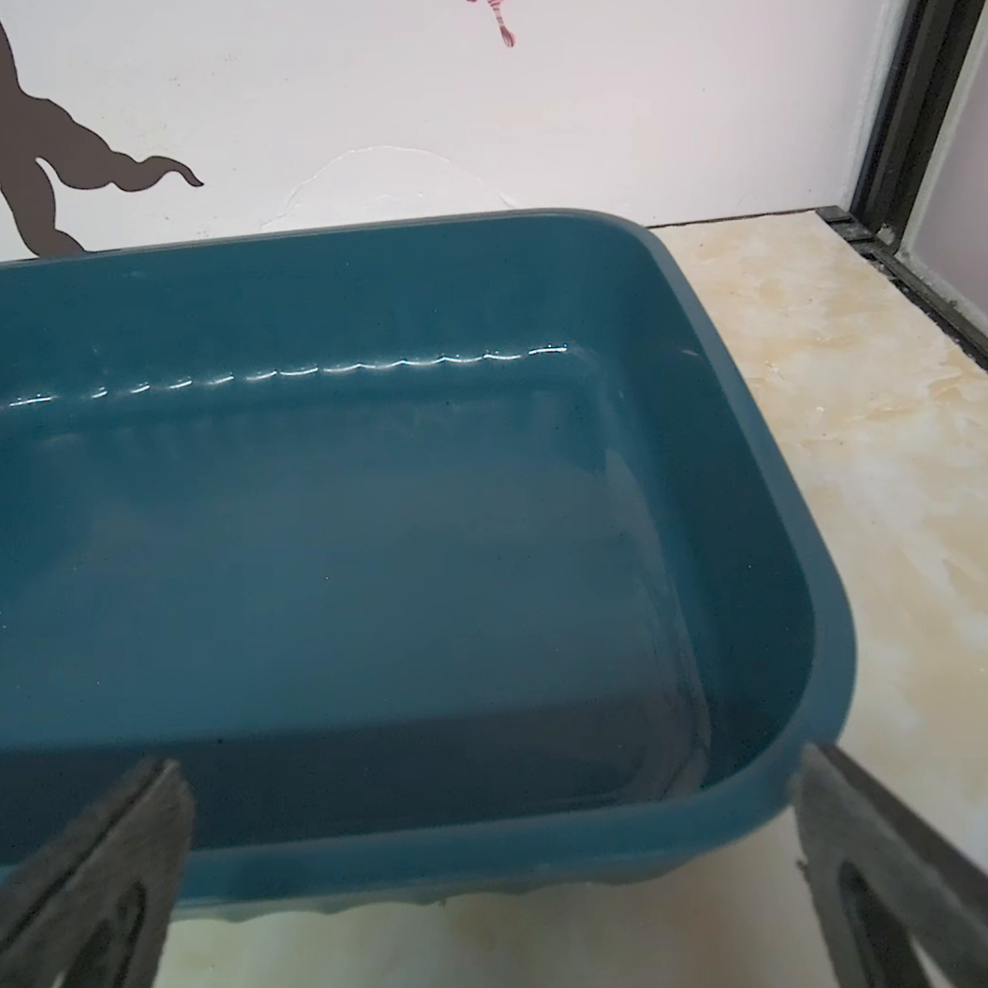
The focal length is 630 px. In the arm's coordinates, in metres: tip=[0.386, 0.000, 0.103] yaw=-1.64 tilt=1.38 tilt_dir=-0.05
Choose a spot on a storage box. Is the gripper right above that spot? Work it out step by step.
Storage box: at (294, 569)
Going straight down, the gripper lands at: (527, 984)
Offset right in the picture ≈ -0.084 m
Offset up in the picture ≈ 0.117 m
Picture right, in the arm's axes = (cos(yaw), sin(yaw)) = (cos(-1.64), sin(-1.64)) = (-0.069, -0.998)
Picture up, in the arm's axes = (-sin(yaw), cos(yaw)) = (0.998, -0.069)
Move = offset right × picture right + offset up × picture up = -0.084 × (-0.069, -0.998) + 0.117 × (0.998, -0.069) = (0.123, 0.076) m
Target = tip + move = (0.386, 0.000) + (0.123, 0.076) = (0.509, 0.076) m
Length of the move = √(0.123² + 0.076²) = 0.145 m
Lined up (within 0.02 m)? 0.145 ≥ 0.02, so no
